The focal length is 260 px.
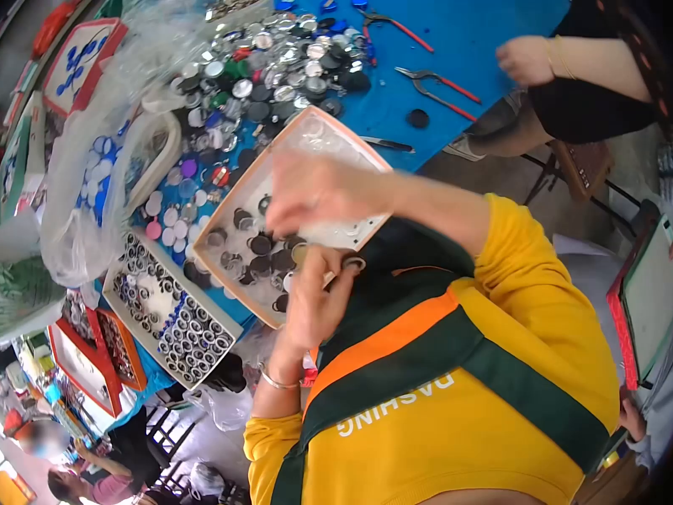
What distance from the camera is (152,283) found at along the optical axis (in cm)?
40.0

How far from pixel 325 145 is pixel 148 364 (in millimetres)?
591

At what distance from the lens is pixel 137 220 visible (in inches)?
15.01

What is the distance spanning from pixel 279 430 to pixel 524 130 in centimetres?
84.9

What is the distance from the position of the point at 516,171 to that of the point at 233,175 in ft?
3.526

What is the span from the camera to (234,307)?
0.411 m

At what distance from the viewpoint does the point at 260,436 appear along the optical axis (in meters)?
0.274

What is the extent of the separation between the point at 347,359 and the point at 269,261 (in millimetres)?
192

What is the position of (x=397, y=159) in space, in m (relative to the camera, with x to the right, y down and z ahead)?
(0.095, -0.140, 0.369)

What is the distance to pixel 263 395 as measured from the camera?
0.300 m

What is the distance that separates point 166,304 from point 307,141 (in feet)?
1.256

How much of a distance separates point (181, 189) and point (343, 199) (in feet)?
1.041

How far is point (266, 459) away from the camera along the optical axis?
23.3 centimetres

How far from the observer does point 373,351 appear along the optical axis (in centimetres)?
26.1

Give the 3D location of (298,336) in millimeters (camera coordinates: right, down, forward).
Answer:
(-40, 89, 263)

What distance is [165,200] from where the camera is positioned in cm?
38.0

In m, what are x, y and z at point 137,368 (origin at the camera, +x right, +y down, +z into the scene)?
(-0.451, 0.265, 0.418)

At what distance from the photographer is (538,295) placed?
0.200 metres
